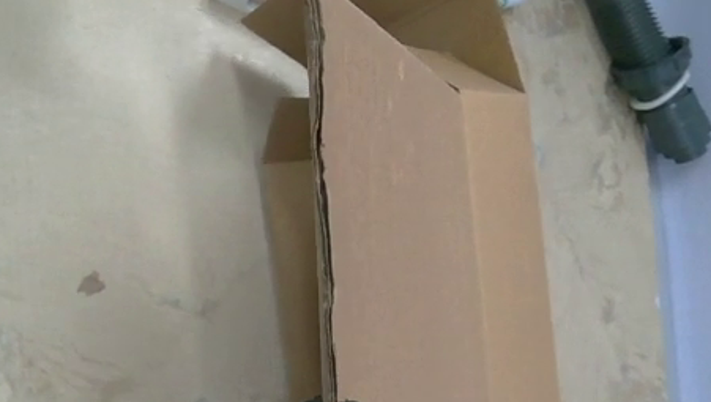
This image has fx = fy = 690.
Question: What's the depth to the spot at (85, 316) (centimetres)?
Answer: 42.3

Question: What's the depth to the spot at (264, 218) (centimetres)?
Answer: 48.8

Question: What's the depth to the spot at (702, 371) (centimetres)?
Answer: 66.1

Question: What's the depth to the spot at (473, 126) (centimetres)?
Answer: 32.8

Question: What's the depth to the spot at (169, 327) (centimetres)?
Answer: 44.5

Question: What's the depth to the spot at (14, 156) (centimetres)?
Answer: 42.0

